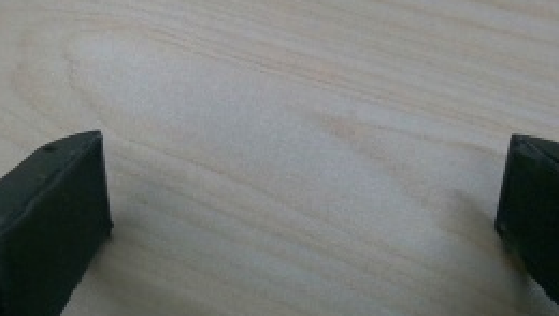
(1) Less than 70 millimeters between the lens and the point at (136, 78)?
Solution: no
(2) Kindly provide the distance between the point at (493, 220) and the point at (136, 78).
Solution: roughly 90 millimeters
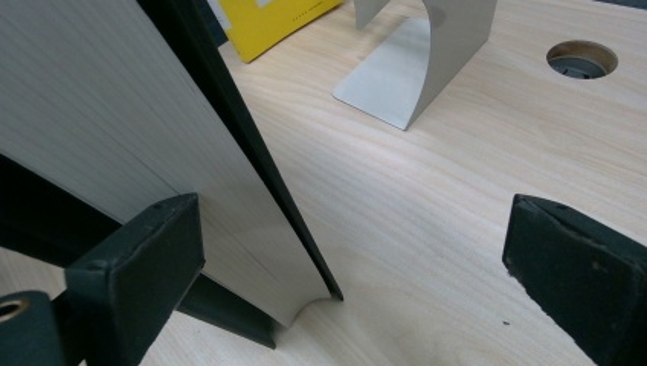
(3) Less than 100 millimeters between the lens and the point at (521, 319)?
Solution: no
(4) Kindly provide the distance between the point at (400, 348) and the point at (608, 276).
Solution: roughly 147 millimeters
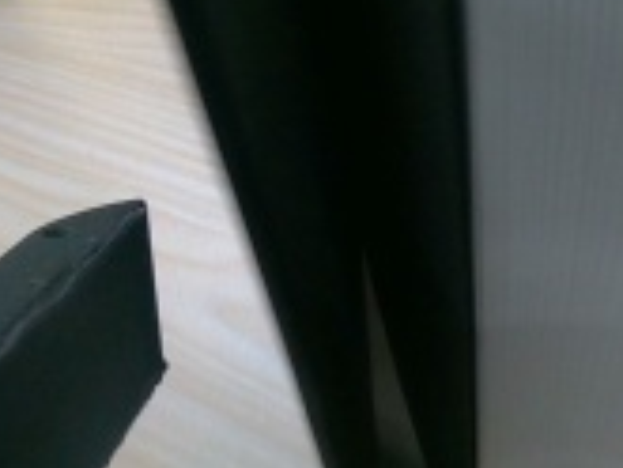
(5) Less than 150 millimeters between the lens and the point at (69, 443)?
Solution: yes
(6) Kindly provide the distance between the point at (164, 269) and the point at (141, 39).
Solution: roughly 148 millimeters
